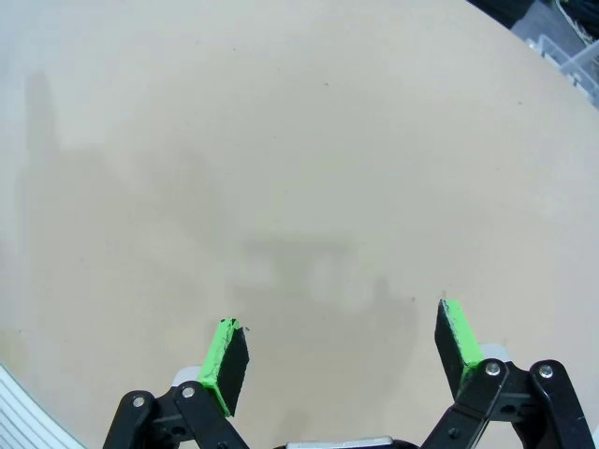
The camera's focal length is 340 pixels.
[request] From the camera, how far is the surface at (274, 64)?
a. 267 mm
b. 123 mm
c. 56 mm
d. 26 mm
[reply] a
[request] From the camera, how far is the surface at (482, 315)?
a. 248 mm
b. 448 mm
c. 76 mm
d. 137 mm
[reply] a
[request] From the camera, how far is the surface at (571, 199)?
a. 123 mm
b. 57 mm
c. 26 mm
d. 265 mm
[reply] d
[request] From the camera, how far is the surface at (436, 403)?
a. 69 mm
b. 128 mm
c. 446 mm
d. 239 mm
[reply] d
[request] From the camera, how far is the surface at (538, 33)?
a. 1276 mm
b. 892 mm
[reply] a
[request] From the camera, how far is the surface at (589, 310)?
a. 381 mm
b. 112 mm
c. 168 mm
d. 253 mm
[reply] d
